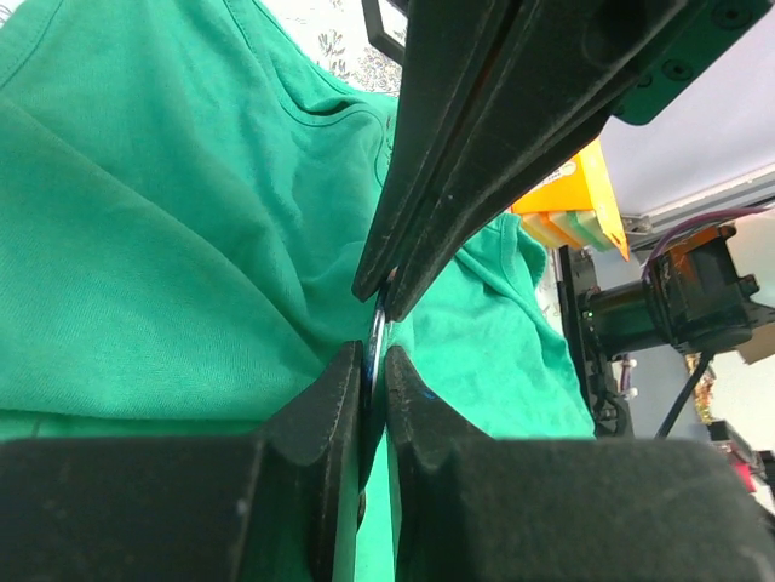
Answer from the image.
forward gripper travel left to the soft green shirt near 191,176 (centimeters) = 6.1
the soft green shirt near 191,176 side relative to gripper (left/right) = left
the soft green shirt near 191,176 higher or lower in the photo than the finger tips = higher
